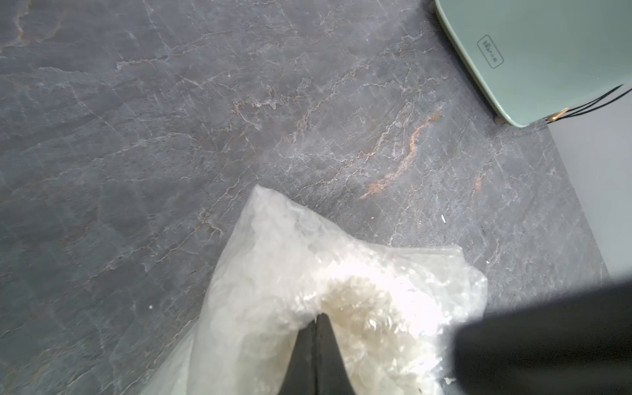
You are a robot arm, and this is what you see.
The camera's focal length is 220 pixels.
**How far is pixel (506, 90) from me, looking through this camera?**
It's about 11.3 in away.

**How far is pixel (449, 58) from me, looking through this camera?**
It's about 12.8 in away.

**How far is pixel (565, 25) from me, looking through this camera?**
It's about 8.8 in away.

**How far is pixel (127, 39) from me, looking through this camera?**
It's about 6.2 in away.

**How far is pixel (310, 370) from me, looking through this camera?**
It's about 2.6 in away.

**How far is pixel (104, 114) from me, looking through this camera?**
It's about 5.7 in away.

